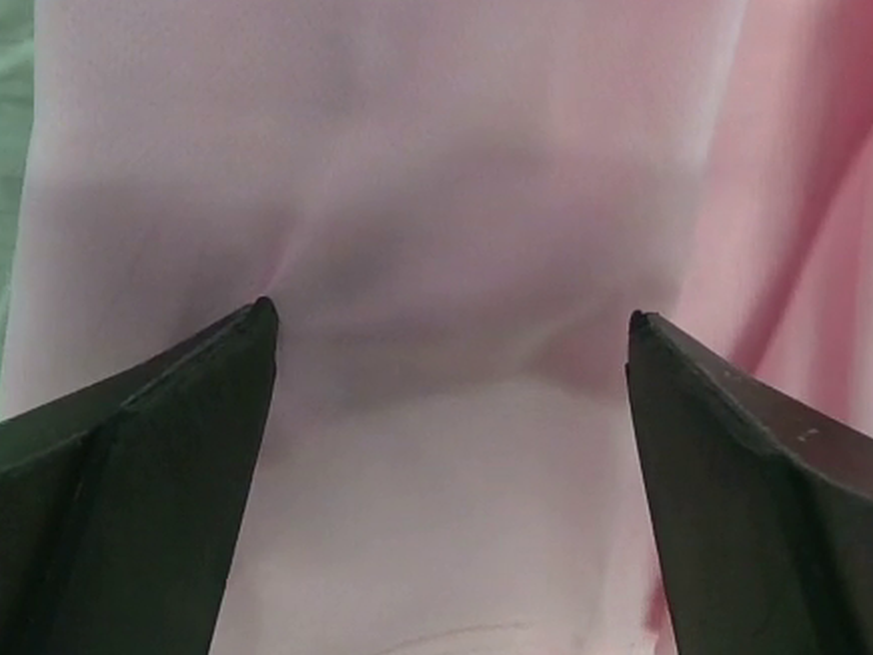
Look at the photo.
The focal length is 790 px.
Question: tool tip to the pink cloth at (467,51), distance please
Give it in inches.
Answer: 2.0 inches

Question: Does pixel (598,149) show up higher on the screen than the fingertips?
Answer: yes

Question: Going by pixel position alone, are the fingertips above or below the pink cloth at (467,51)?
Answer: below

